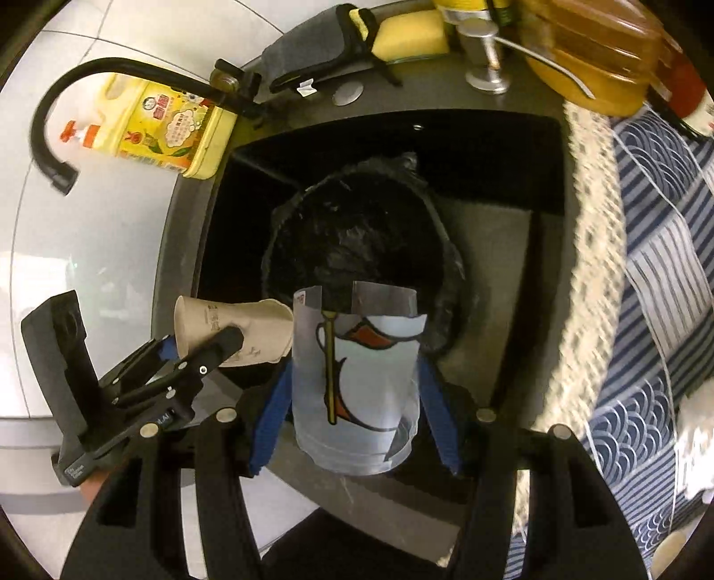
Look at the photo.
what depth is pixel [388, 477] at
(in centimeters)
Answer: approx. 18.6 centimeters
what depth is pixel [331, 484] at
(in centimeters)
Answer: approx. 21.5 centimeters
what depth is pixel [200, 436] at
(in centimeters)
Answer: approx. 6.3 centimeters
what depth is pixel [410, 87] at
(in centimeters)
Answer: approx. 18.9 centimeters
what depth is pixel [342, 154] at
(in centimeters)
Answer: approx. 30.0 centimeters
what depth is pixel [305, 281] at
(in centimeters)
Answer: approx. 40.0 centimeters
